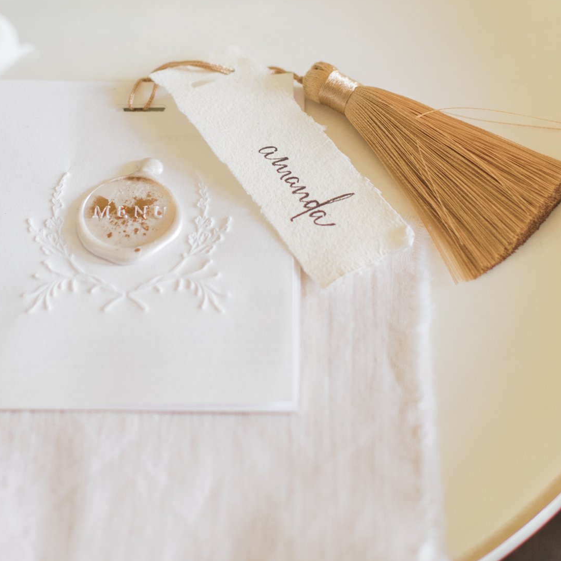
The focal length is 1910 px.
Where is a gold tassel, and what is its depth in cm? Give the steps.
Pixel: (450, 170)
Edges: (308, 71), (533, 230)
Span in pixels = √((533 − 308)² + (230 − 71)²) = 276 px
Real span ≈ 7.6 cm
Distance = focal length × real span ÷ span in pixels = 1910 × 7.6 ÷ 276 = 52.6 cm
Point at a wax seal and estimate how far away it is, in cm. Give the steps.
Pixel: (130, 215)
Edges: (85, 250), (166, 187)
Span in pixels = √((166 − 85)² + (250 − 187)²) = 103 px
Real span ≈ 2.8 cm
Distance = focal length × real span ÷ span in pixels = 1910 × 2.8 ÷ 103 = 51.9 cm
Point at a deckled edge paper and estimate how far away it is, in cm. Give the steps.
Pixel: (288, 166)
Edges: (196, 70), (378, 261)
Span in pixels = √((378 − 196)² + (261 − 70)²) = 264 px
Real span ≈ 7.3 cm
Distance = focal length × real span ÷ span in pixels = 1910 × 7.3 ÷ 264 = 52.8 cm
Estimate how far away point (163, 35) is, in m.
0.583
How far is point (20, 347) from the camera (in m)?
0.491
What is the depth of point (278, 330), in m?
0.491
